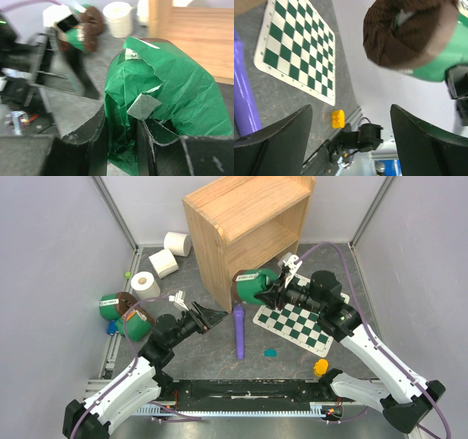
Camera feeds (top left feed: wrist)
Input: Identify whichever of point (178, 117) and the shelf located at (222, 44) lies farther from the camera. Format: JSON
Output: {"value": "shelf located at (222, 44)"}
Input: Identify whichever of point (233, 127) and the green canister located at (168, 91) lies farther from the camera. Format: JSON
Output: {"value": "point (233, 127)"}
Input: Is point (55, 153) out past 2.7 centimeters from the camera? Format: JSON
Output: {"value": true}
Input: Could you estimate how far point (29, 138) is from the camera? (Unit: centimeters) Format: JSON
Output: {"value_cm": 3.5}
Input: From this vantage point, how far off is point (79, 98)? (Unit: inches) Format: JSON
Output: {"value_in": 22.2}
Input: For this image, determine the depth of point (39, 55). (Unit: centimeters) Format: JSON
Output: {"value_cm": 25.1}
